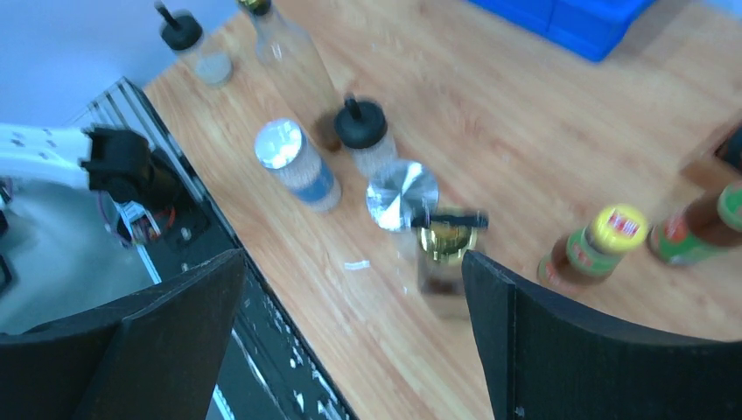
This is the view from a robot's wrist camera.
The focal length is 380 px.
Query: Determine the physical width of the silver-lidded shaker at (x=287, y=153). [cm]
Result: Maybe 5cm.
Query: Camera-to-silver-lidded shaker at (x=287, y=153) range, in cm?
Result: Maybe 40cm.
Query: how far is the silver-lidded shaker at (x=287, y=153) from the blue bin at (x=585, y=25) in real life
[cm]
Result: About 42cm.
